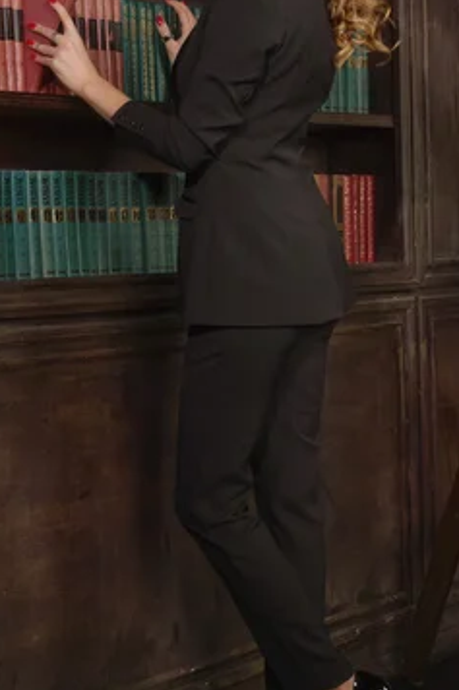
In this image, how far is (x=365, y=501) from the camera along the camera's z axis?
3.60 metres

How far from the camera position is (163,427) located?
3110mm

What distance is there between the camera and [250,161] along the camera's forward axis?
259 centimetres

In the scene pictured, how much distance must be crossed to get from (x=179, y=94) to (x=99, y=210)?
0.51m

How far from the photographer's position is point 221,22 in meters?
2.52

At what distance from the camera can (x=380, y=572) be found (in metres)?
3.65

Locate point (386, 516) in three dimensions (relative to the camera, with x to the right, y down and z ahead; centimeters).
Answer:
(37, 41, 366)

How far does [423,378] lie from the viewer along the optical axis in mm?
3751

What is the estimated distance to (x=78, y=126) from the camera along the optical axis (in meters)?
3.33

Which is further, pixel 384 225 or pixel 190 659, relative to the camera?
pixel 384 225

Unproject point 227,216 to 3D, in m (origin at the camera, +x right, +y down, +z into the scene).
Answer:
(0.00, -0.22, 2.57)

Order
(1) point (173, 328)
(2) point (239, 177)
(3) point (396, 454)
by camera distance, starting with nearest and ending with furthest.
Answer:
(2) point (239, 177) → (1) point (173, 328) → (3) point (396, 454)

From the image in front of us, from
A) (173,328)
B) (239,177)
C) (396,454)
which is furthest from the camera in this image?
(396,454)

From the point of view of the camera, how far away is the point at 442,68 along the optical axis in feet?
12.4

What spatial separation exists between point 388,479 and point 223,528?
114 centimetres

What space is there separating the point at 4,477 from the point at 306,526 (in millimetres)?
553

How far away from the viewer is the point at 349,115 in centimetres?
355

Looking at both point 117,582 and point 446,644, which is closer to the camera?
point 117,582

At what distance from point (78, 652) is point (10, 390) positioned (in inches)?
20.5

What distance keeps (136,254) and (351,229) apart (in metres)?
0.72

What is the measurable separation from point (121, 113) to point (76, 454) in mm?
693

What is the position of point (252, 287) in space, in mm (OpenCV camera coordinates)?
(39, -95, 2553)

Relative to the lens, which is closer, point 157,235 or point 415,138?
point 157,235
